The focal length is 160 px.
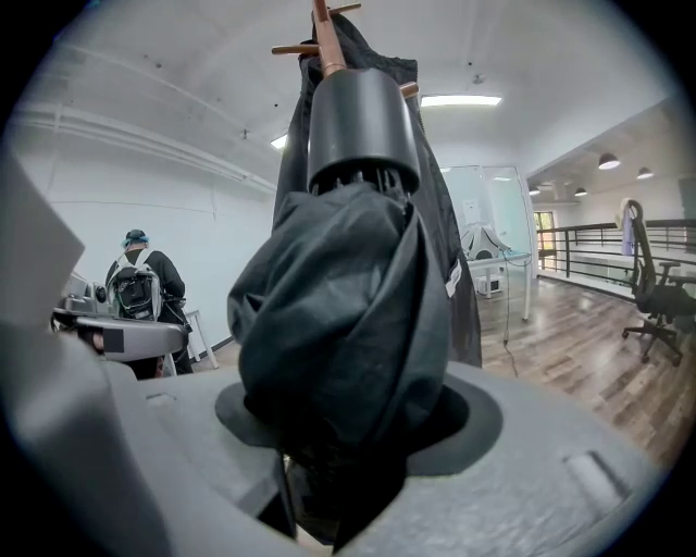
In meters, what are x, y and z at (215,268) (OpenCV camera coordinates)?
(-2.240, -0.130, 2.291)

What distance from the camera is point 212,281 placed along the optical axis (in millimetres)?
2218

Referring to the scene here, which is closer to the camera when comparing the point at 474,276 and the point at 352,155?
the point at 352,155

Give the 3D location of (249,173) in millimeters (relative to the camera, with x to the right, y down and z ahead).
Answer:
(-1832, -1863, 2429)

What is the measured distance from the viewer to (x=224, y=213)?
2.447 meters

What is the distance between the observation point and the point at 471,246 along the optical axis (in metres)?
1.561

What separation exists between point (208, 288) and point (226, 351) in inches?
40.59

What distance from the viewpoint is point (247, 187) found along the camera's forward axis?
9.491ft

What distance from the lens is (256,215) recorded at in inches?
122.95

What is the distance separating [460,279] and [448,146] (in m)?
3.937

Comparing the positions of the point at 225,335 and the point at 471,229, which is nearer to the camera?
the point at 471,229

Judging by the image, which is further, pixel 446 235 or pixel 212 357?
pixel 212 357

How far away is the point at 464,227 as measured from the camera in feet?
8.762

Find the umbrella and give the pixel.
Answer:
[336, 316]

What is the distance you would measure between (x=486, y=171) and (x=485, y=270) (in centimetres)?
202.9

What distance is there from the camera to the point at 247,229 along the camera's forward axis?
291.6 cm

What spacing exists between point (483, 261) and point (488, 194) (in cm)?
220.5

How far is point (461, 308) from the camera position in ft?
0.528
